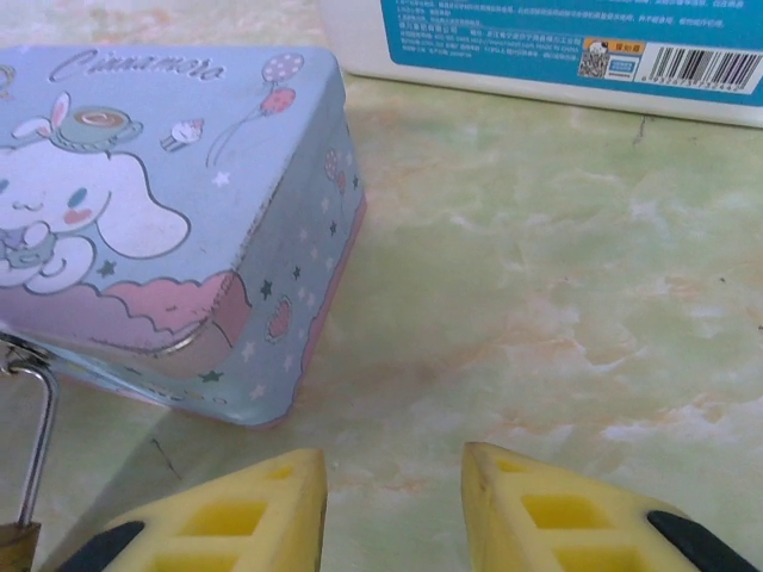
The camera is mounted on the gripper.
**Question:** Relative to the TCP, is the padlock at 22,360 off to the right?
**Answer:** No.

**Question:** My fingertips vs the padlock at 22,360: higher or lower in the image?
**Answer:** Lower.

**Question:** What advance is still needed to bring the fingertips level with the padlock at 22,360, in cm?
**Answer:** 6.3

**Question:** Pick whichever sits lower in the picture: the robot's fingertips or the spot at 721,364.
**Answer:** The robot's fingertips.

